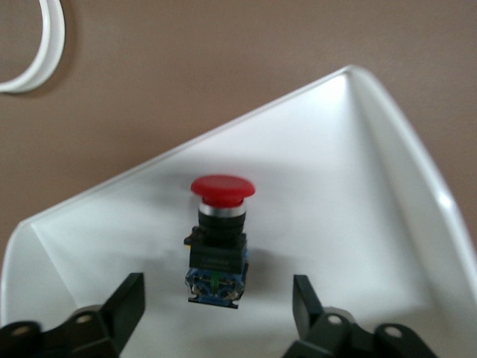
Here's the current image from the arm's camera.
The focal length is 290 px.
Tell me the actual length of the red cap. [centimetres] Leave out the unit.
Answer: 4.0
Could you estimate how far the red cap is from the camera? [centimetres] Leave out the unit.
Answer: 17.7
